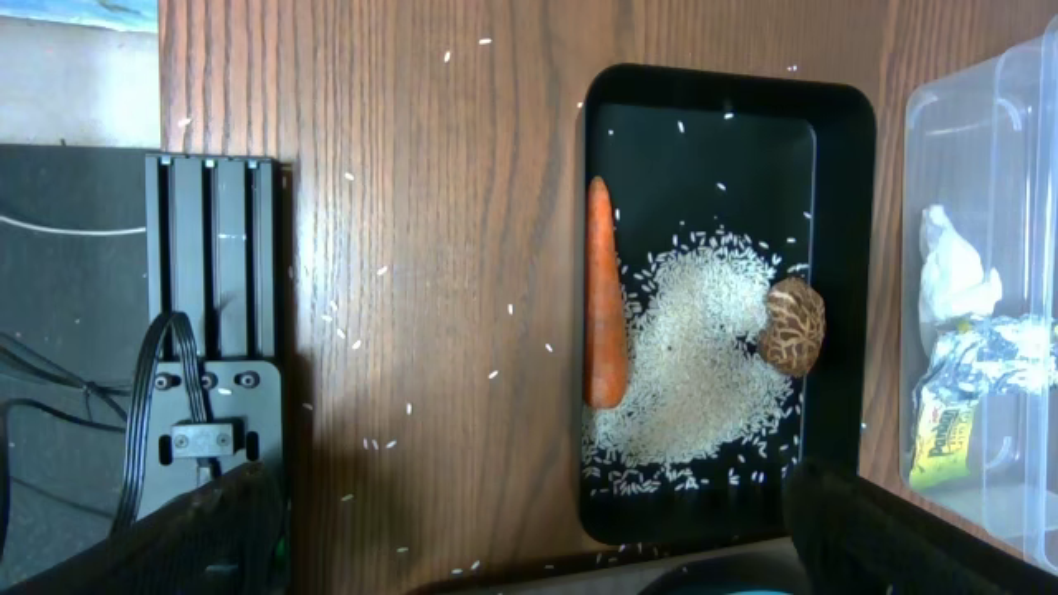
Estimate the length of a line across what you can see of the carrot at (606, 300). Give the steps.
Actual size ≈ 12.7 cm
Edge pixels: (605, 407), (608, 191)
Size in pixels = √((608 − 605)² + (407 − 191)²) = 216 px
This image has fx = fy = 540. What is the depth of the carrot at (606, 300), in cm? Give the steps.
Distance from the camera = focal length × actual size ÷ size in pixels = 540 × 12.7 ÷ 216 = 31.8 cm
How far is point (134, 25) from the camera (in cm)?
28.8
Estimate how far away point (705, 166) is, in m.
0.341
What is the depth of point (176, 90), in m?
0.277
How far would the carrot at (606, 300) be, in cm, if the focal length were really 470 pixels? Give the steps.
Distance from the camera = focal length × actual size ÷ size in pixels = 470 × 12.7 ÷ 216 = 27.6 cm
